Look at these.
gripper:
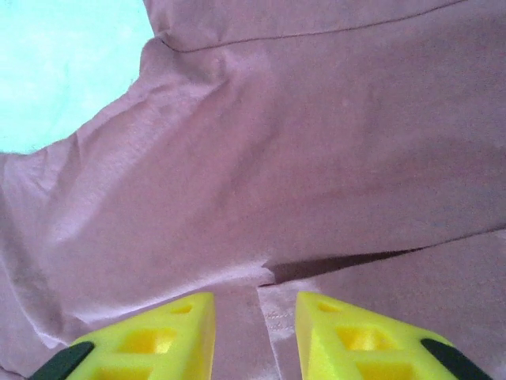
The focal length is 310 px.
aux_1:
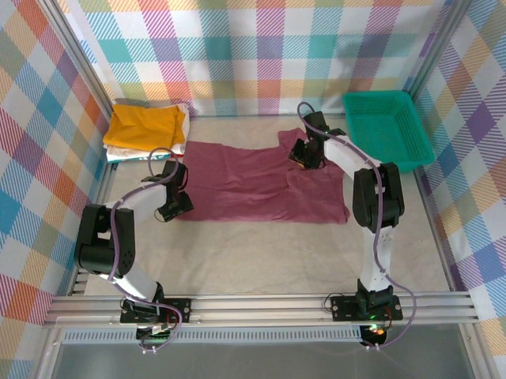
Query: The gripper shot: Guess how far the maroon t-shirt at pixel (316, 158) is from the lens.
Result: Approx. 0.141 metres.
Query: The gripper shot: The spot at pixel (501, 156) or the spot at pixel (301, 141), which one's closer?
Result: The spot at pixel (501, 156).
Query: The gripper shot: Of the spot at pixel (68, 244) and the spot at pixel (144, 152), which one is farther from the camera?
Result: The spot at pixel (68, 244).
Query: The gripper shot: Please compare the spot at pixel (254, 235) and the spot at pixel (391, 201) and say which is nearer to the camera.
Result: The spot at pixel (391, 201).
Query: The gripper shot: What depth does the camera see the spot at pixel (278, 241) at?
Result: Approx. 0.157 metres.
